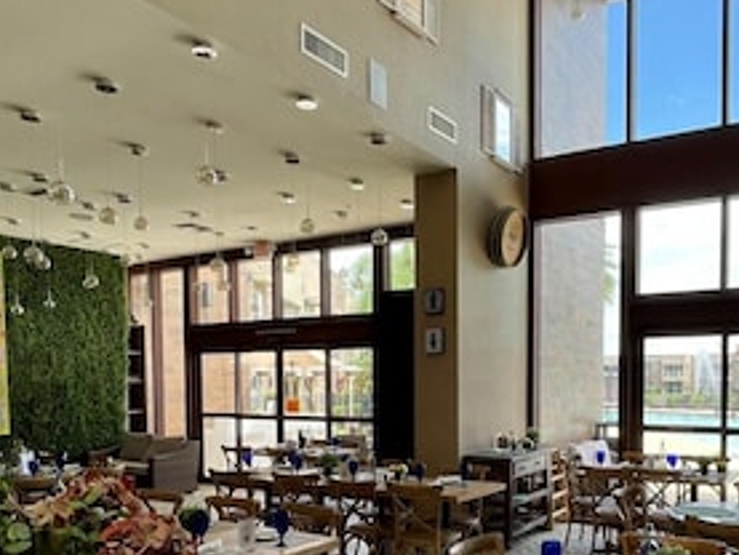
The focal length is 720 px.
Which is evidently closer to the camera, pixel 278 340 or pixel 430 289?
pixel 430 289

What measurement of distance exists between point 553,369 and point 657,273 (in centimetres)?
157

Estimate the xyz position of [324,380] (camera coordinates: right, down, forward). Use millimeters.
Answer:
(-648, 1632, 10958)

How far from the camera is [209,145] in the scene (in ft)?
22.3

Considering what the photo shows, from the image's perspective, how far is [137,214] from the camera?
9.59m

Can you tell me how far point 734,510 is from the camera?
14.1 ft

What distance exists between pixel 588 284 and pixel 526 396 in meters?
1.77

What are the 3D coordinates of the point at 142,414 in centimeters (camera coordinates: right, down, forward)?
(-401, 258, 1323)

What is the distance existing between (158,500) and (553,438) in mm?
4894

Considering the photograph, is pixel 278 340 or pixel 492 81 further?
pixel 278 340

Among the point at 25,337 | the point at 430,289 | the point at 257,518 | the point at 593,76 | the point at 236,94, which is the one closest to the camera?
the point at 257,518

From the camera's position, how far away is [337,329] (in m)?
10.8

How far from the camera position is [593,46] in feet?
29.3

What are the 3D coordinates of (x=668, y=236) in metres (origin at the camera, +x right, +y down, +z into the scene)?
(3.20, -0.40, 7.59)

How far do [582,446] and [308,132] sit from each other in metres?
4.42

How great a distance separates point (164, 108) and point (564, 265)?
4796 mm

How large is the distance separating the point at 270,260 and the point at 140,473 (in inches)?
154

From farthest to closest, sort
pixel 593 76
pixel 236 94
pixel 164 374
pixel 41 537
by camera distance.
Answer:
pixel 164 374 → pixel 593 76 → pixel 236 94 → pixel 41 537

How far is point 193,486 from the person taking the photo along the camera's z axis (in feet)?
34.1

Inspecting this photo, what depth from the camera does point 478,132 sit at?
295 inches

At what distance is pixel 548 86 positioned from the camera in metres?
8.61

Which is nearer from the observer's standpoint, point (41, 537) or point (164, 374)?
point (41, 537)

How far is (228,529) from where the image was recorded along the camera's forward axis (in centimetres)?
414
